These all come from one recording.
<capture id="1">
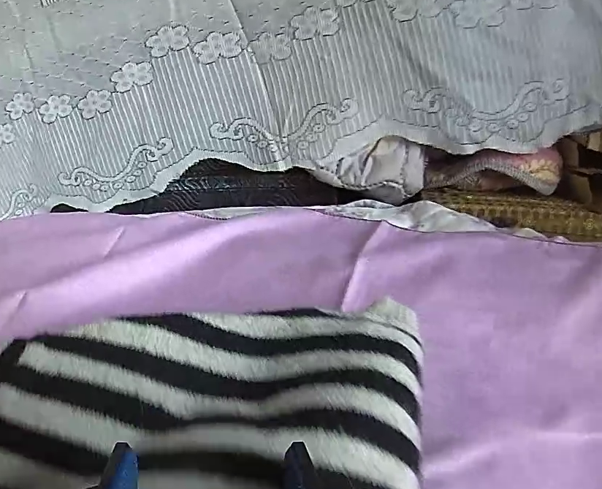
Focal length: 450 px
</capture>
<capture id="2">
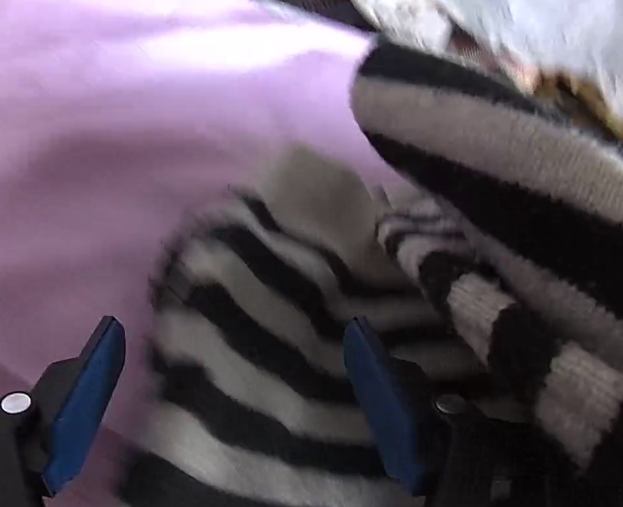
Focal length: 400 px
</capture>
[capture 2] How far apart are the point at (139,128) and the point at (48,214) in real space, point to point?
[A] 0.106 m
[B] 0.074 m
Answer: B
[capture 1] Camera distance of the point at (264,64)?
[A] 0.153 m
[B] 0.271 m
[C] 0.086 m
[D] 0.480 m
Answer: D
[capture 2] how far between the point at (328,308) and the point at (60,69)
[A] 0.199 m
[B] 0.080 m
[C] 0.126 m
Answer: A
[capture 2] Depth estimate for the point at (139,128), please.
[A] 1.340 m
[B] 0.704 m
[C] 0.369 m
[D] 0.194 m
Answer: D
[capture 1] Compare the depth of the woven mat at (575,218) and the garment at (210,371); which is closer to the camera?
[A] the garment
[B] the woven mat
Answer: A
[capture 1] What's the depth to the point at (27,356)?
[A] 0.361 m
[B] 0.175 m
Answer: B
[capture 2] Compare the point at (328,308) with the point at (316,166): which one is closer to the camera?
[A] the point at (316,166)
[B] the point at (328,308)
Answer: B
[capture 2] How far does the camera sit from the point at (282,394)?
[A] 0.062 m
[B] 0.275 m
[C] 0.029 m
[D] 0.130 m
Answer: D
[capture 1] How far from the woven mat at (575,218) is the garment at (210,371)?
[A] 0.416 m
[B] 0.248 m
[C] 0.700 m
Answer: A
